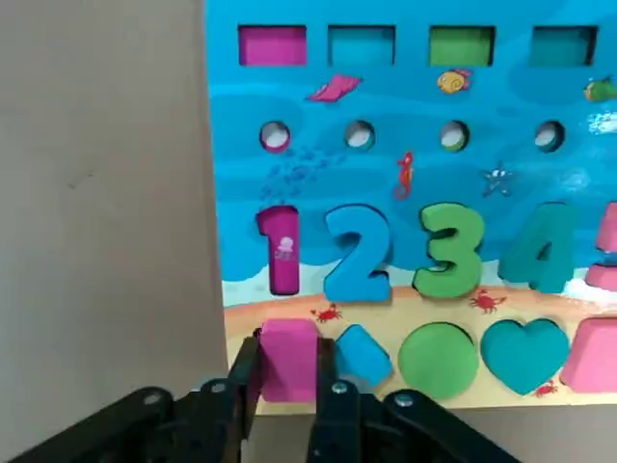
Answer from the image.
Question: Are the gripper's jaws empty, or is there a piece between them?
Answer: a piece is between them

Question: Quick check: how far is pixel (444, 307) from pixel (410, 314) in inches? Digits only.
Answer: 0.6

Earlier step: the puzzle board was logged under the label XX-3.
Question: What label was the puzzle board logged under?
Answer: XX-3

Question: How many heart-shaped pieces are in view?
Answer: one

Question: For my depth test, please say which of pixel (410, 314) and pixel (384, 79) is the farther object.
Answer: pixel (410, 314)

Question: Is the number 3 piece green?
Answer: yes

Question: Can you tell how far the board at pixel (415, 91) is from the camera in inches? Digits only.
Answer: 5.7

